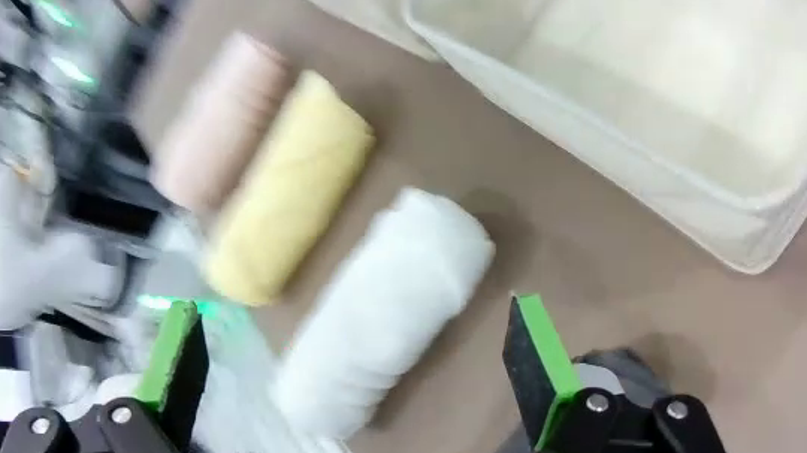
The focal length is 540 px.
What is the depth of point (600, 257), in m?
0.35
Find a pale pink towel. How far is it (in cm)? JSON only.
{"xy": [203, 156], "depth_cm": 64.1}
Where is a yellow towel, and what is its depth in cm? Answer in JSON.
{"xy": [313, 156], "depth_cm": 47.3}
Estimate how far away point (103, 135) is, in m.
1.79
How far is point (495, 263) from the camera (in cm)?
40.2
